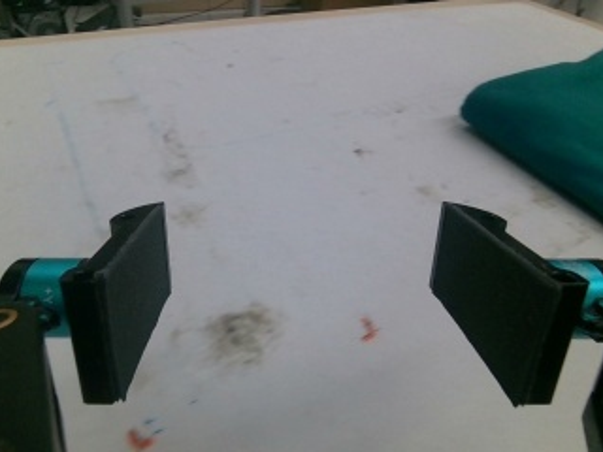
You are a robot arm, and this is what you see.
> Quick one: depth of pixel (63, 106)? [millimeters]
273 mm
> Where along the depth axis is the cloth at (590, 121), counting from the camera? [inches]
11.2 in
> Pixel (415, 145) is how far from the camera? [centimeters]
29.6 cm
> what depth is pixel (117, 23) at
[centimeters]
159.2 cm
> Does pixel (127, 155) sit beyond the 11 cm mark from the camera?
Yes
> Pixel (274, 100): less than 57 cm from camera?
Yes
